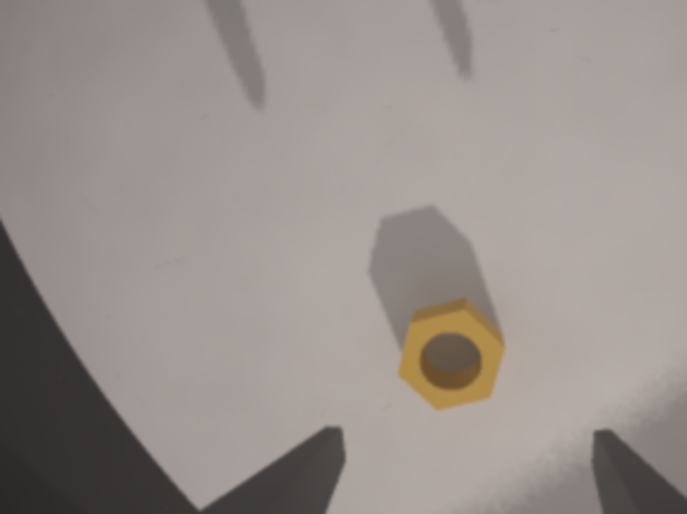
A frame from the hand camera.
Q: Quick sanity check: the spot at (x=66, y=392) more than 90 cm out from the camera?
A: Yep
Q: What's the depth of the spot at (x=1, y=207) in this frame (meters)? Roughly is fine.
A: 0.27 m
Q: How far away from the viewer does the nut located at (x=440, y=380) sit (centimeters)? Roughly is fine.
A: 21 cm
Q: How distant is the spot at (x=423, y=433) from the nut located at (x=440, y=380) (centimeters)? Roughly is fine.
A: 3 cm
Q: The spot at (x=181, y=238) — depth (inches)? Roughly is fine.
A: 10 in
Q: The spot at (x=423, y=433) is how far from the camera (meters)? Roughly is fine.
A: 0.23 m
